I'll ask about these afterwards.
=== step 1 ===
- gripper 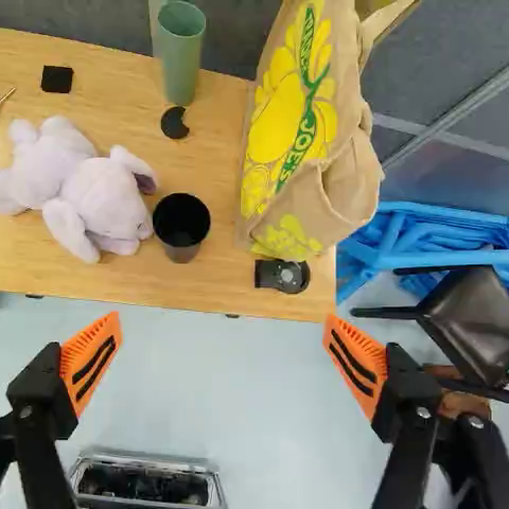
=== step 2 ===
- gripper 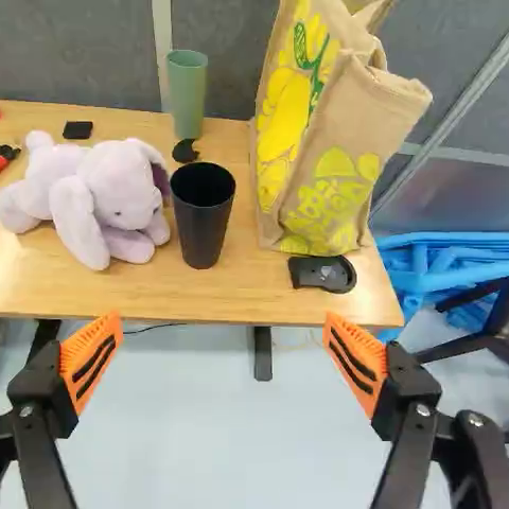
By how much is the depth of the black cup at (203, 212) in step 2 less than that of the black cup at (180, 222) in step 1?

171 mm.

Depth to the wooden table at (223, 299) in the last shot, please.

428 mm.

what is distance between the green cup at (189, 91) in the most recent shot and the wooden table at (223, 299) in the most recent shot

460 mm.

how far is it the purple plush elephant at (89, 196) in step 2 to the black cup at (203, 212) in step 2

150 mm.

